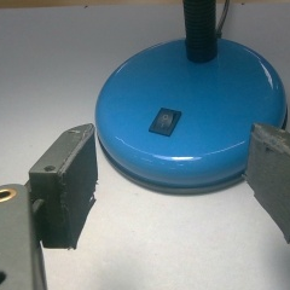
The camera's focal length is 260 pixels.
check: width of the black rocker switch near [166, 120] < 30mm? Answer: yes
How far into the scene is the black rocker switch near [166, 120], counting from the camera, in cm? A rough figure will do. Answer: Its depth is about 17cm.
